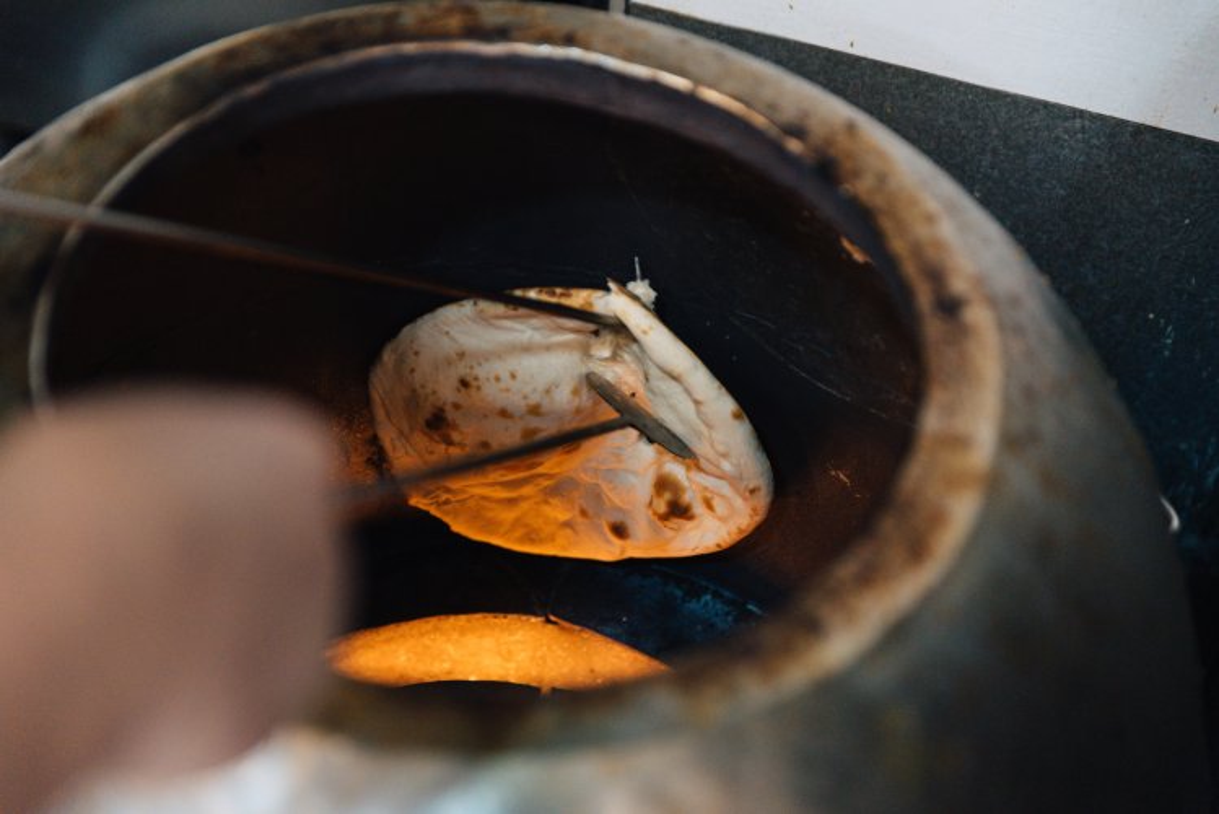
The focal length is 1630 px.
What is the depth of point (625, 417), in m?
0.816
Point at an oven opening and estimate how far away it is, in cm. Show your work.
Pixel: (516, 228)
Edge pixels: (113, 196), (907, 443)
Size in pixels = √((907 − 113)² + (443 − 196)²) = 832 px
Real size ≈ 37.7 cm
Distance from the camera = focal length × real size / size in pixels = 1630 × 37.7 / 832 = 73.9 cm
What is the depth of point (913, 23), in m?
0.858
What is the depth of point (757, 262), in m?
0.734
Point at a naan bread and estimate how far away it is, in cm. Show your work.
Pixel: (546, 396)
Edge pixels: (373, 370), (770, 494)
Size in pixels = √((770 − 373)² + (494 − 370)²) = 416 px
Real size ≈ 21.3 cm
Distance from the camera = focal length × real size / size in pixels = 1630 × 21.3 / 416 = 83.5 cm
